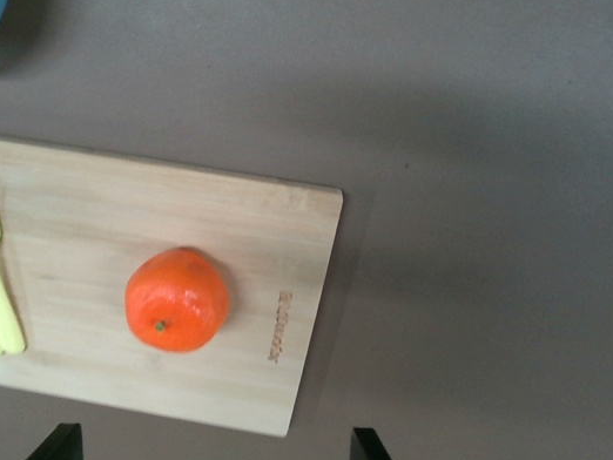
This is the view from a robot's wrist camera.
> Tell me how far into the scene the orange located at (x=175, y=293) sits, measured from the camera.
roughly 30.9 centimetres
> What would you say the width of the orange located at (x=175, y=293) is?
roughly 7.4 centimetres
